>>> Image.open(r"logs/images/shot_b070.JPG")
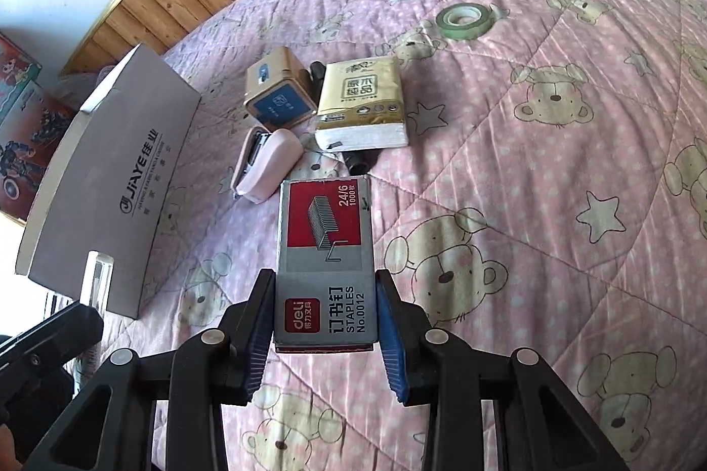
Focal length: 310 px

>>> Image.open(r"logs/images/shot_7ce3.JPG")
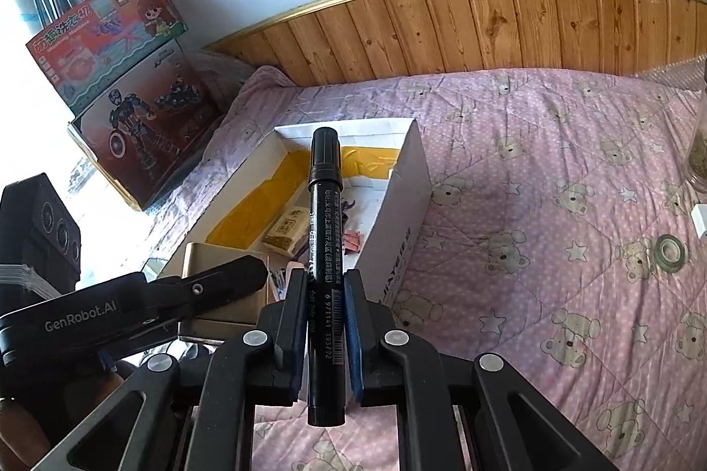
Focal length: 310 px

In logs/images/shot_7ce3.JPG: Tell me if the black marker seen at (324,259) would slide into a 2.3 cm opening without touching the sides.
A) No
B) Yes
B
